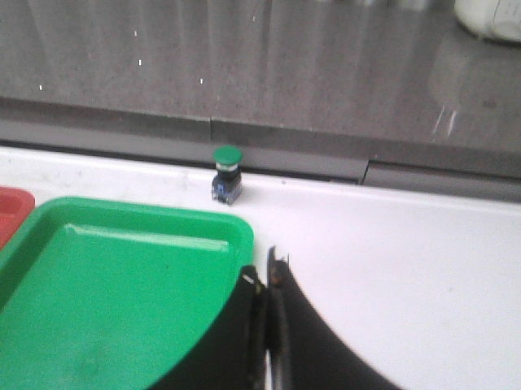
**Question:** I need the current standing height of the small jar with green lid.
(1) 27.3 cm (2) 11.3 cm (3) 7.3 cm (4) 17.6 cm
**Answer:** 3

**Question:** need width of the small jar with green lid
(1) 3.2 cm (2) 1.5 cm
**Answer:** 1

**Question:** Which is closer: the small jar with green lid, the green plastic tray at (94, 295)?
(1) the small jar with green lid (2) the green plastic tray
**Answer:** 2

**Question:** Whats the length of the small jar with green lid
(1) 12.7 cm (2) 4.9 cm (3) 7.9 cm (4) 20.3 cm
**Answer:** 3

